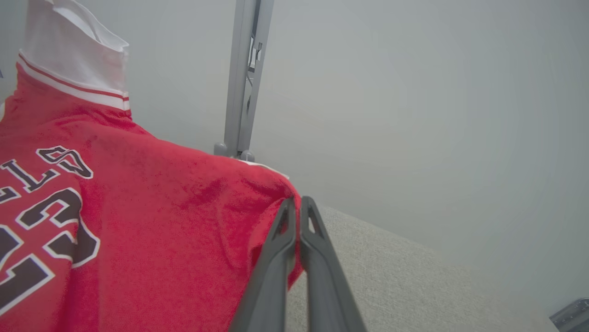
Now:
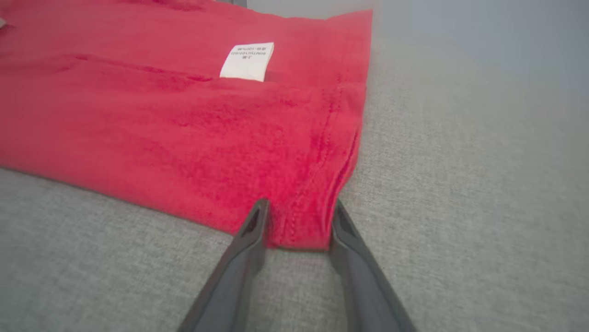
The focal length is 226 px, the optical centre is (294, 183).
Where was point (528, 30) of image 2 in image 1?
[476, 210]
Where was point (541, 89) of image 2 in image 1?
[490, 308]
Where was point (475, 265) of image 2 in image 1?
out of view
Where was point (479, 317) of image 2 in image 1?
out of view
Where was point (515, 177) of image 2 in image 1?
out of view
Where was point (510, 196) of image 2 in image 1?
out of view
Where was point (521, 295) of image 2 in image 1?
out of view
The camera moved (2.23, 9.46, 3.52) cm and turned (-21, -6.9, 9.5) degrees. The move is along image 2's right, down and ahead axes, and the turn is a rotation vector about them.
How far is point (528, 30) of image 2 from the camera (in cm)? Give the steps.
Match in image 1: (476, 210)
Lens distortion: too large to triangulate
Estimated depth ≈ 37.7 cm
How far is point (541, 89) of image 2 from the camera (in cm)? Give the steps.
Match in image 1: (490, 308)
Lens distortion: too large to triangulate
Estimated depth ≈ 19.6 cm
